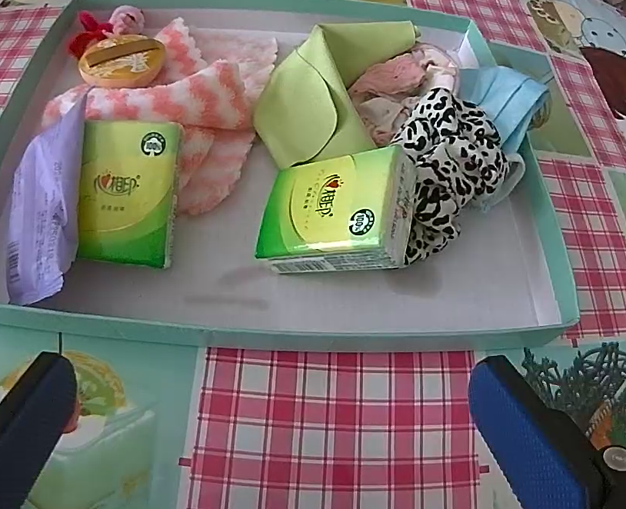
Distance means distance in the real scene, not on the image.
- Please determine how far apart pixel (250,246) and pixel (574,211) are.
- 19.9 cm
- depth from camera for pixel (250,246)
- 22.2 cm
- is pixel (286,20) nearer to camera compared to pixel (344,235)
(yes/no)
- no
